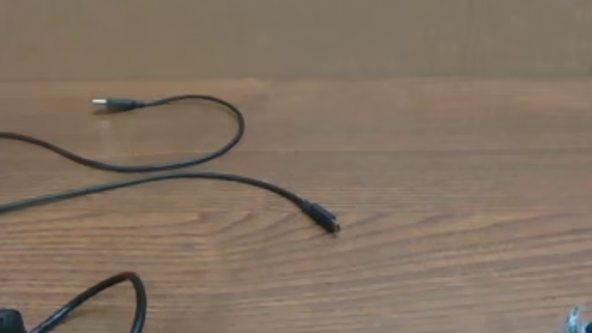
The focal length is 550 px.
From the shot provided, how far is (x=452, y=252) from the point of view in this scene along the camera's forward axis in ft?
1.19

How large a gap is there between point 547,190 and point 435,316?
0.552 ft

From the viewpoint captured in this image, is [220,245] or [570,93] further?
[570,93]

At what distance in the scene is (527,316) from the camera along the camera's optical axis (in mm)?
315

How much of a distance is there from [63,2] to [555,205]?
0.52 metres

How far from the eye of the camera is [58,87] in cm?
62.0

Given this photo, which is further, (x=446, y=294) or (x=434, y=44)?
(x=434, y=44)

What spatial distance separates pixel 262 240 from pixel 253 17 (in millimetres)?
293

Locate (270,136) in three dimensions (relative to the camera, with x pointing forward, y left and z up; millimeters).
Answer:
(503, 23, 28)

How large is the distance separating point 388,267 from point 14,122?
40.4 cm

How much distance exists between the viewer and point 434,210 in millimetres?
404

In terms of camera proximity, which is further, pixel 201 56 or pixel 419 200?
pixel 201 56

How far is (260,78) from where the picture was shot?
0.62 m

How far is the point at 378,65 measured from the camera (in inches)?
23.83

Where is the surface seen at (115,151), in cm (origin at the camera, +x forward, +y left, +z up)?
(49.1, 16.1, 1.4)

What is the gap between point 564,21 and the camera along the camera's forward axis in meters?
0.57

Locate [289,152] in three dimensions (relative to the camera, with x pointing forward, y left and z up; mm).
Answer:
(479, 6, 12)

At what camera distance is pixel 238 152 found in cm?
48.1

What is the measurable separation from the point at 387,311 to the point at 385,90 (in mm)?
312

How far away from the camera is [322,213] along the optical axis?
1.282ft

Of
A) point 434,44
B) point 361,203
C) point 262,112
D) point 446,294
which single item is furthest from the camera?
point 434,44

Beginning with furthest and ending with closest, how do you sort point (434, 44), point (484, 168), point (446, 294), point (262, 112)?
point (434, 44) → point (262, 112) → point (484, 168) → point (446, 294)

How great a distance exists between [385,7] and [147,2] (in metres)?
0.25
